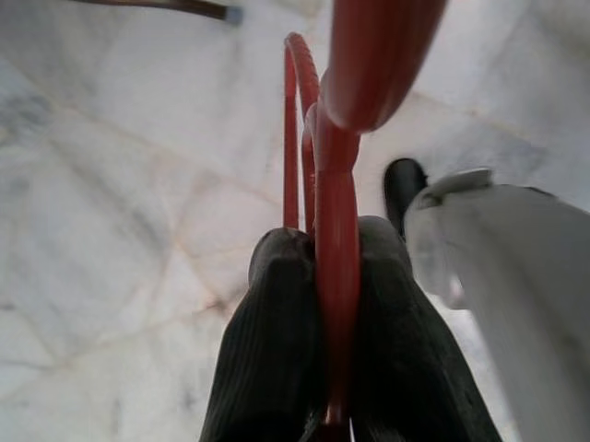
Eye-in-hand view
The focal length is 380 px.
For the log: distance between the spot at pixel (139,430) and the spot at pixel (413,183)?
Options: 0.43 m | 0.76 m | 1.33 m
0.76 m
For the log: distance between the spot at pixel (13,378) and the spot at pixel (148,372)?
Options: 0.22 m | 0.36 m | 1.00 m | 0.60 m
0.36 m
For the log: distance between the spot at pixel (504,66) and the spot at pixel (328,274)?
Options: 1.30 m | 0.28 m | 2.81 m | 0.60 m
0.60 m
Distance of the spot at pixel (328,274) from the lens?
Options: 0.11 m | 0.07 m | 0.17 m | 0.04 m
0.07 m
As seen in the photo, which lies farther from the camera: the spot at pixel (413,183) or the spot at pixel (148,372)?
Options: the spot at pixel (148,372) | the spot at pixel (413,183)
the spot at pixel (148,372)
